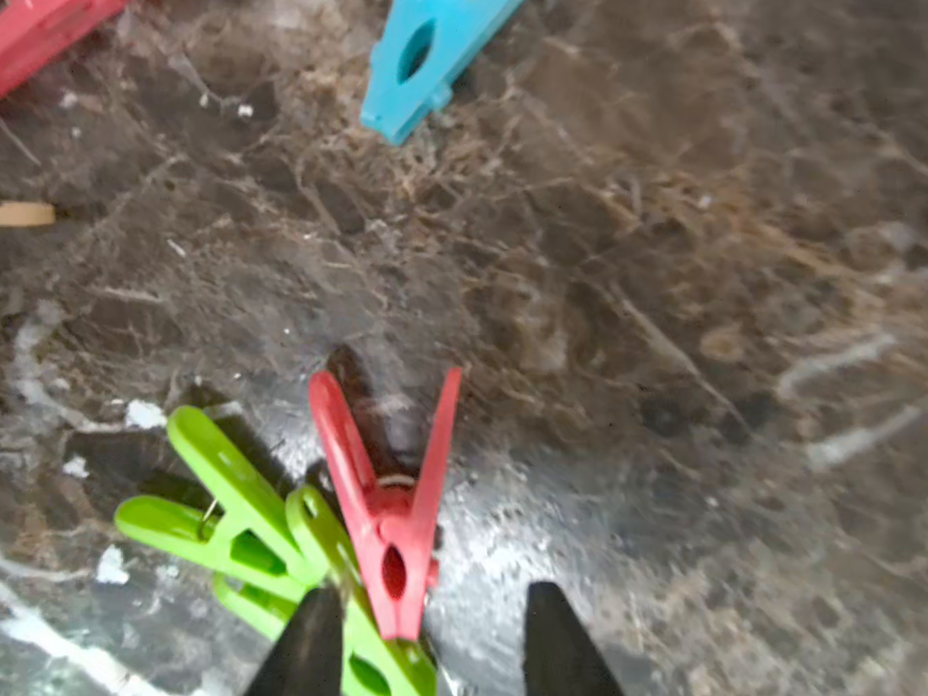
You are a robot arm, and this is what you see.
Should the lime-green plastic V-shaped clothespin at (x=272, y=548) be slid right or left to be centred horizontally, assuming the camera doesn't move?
right
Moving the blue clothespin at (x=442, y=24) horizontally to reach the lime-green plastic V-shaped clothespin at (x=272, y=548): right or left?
left
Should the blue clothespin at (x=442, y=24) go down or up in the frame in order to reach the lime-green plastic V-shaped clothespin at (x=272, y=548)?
down
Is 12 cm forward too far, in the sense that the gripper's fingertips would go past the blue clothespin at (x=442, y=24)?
yes
